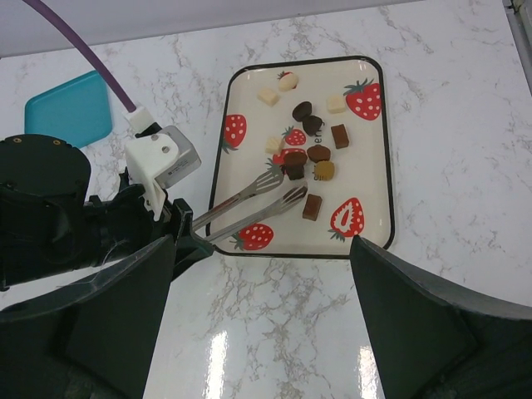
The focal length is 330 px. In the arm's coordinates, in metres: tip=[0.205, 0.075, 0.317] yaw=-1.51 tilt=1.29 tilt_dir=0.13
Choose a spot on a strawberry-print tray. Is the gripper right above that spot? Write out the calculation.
Strawberry-print tray: pixel (357, 205)
Spot straight below the gripper: (313, 310)
Error right in the image ≈ 0.072 m
Error up in the image ≈ 0.139 m
Image right, in the arm's axes = (cos(yaw), sin(yaw)) = (cos(-1.51), sin(-1.51)) = (0.061, -0.998)
Image up, in the arm's axes = (-sin(yaw), cos(yaw)) = (0.998, 0.061)
Move = error right × image right + error up × image up = 0.072 × (0.061, -0.998) + 0.139 × (0.998, 0.061) = (0.143, -0.063) m
New position = tip + move = (0.205, 0.075) + (0.143, -0.063) = (0.348, 0.012) m
Length of the move = √(0.143² + (-0.063)²) = 0.156 m
Lined up (within 0.02 m)? 0.156 ≥ 0.02, so no
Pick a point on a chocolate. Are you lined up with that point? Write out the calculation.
Chocolate: pixel (312, 204)
Spot straight below the gripper: (313, 310)
Error right in the image ≈ 0.010 m
Error up in the image ≈ 0.142 m
Image right, in the arm's axes = (cos(yaw), sin(yaw)) = (cos(-1.51), sin(-1.51)) = (0.061, -0.998)
Image up, in the arm's axes = (-sin(yaw), cos(yaw)) = (0.998, 0.061)
Move = error right × image right + error up × image up = 0.010 × (0.061, -0.998) + 0.142 × (0.998, 0.061) = (0.142, -0.001) m
New position = tip + move = (0.205, 0.075) + (0.142, -0.001) = (0.347, 0.074) m
Length of the move = √(0.142² + (-0.001)²) = 0.142 m
Lined up (within 0.02 m)? 0.142 ≥ 0.02, so no
